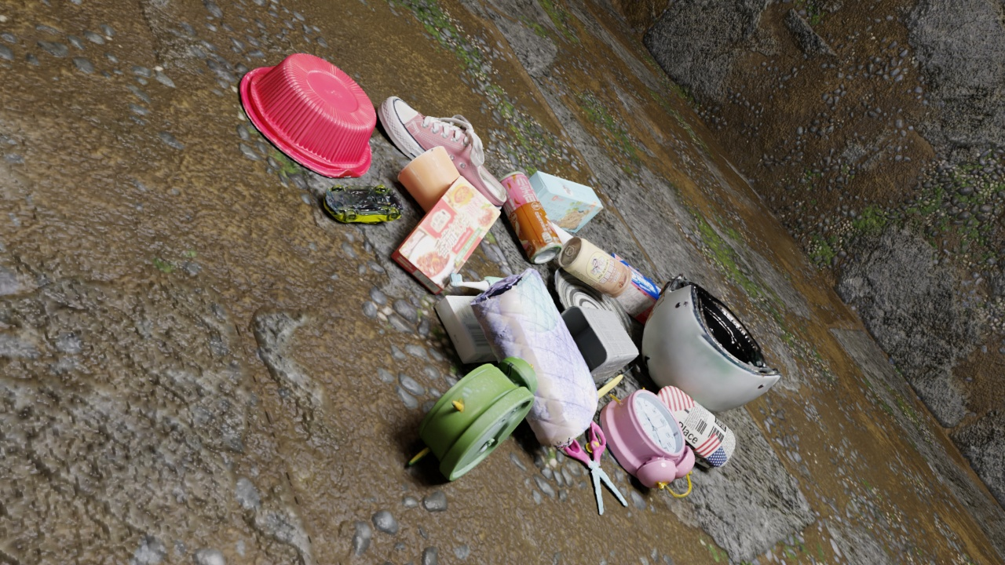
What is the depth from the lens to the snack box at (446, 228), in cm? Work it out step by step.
Edges: (483, 195), (414, 276)
Real span parallel to the image plane ≈ 13.6 cm
Span in the image = √((483 - 414)² + (276 - 195)²) = 106 px
Focal length ≈ 720 px
Depth = focal length · real span / span in the image = 720 · 13.6 / 106 = 92.4 cm
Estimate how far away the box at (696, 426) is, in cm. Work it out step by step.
Edges: (658, 393), (731, 456)
Real span parallel to the image plane ≈ 14.3 cm
Span in the image = √((731 - 658)² + (456 - 393)²) = 96 px
Depth = focal length · real span / span in the image = 720 · 14.3 / 96 = 107.2 cm
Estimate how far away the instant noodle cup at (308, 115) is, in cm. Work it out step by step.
Edges: (249, 71), (369, 167)
Real span parallel to the image plane ≈ 19.8 cm
Span in the image = √((369 - 249)² + (167 - 71)²) = 154 px
Depth = focal length · real span / span in the image = 720 · 19.8 / 154 = 92.6 cm
